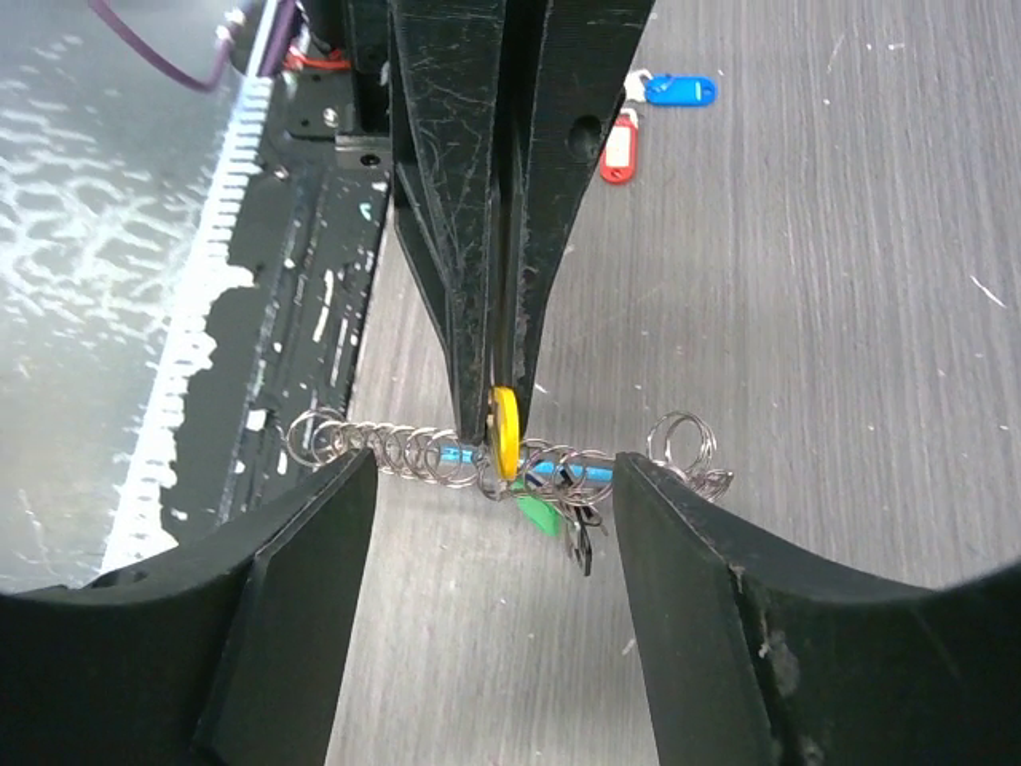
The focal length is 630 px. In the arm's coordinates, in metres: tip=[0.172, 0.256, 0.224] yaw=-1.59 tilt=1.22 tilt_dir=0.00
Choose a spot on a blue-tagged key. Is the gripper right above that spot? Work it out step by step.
Blue-tagged key: at (664, 88)
Going straight down, the gripper lands at: (518, 550)
Error right in the picture ≈ 0.102 m
Error up in the picture ≈ 0.306 m
Picture right, in the arm's axes = (cos(yaw), sin(yaw)) = (cos(-1.59), sin(-1.59)) = (-0.019, -1.000)
Picture up, in the arm's axes = (-sin(yaw), cos(yaw)) = (1.000, -0.019)
Move = error right × picture right + error up × picture up = 0.102 × (-0.019, -1.000) + 0.306 × (1.000, -0.019) = (0.304, -0.108) m
New position = tip + move = (0.172, 0.256) + (0.304, -0.108) = (0.476, 0.148) m
Length of the move = √(0.304² + (-0.108)²) = 0.323 m
Lined up (within 0.02 m)? 0.323 ≥ 0.02, so no
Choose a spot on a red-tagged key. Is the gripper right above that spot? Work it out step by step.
Red-tagged key: at (622, 144)
Going straight down, the gripper lands at: (518, 550)
Error right in the picture ≈ 0.071 m
Error up in the picture ≈ 0.260 m
Picture right, in the arm's axes = (cos(yaw), sin(yaw)) = (cos(-1.59), sin(-1.59)) = (-0.019, -1.000)
Picture up, in the arm's axes = (-sin(yaw), cos(yaw)) = (1.000, -0.019)
Move = error right × picture right + error up × picture up = 0.071 × (-0.019, -1.000) + 0.260 × (1.000, -0.019) = (0.259, -0.076) m
New position = tip + move = (0.172, 0.256) + (0.259, -0.076) = (0.431, 0.180) m
Length of the move = √(0.259² + (-0.076)²) = 0.270 m
Lined up (within 0.02 m)? 0.270 ≥ 0.02, so no
